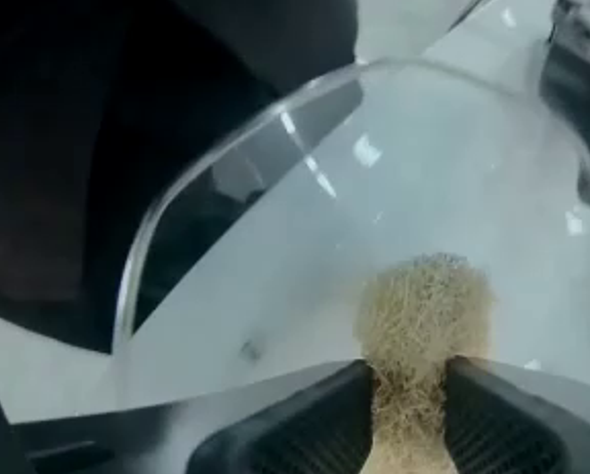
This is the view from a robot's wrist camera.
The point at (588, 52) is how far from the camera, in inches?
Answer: 4.7 in.
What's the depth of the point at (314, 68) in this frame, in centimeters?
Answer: 17.7 cm.
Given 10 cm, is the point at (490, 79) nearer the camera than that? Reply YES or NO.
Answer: NO.
